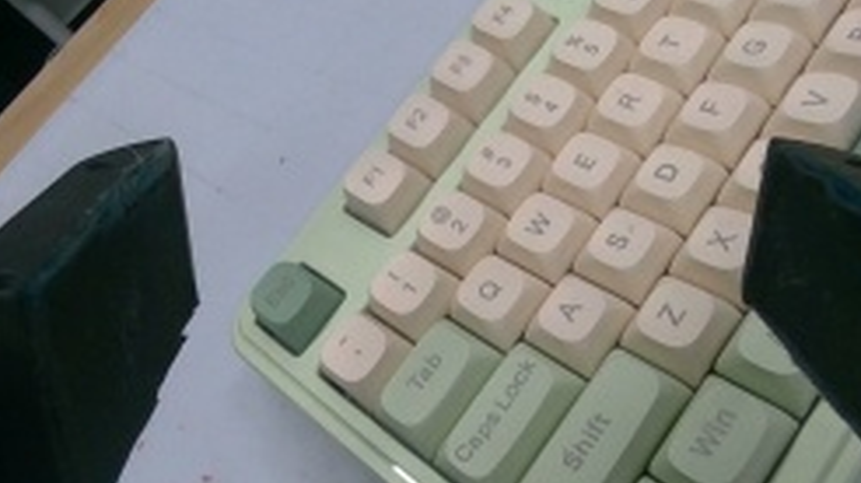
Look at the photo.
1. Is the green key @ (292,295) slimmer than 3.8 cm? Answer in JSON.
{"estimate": true}
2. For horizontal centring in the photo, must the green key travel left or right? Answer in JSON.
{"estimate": "right"}
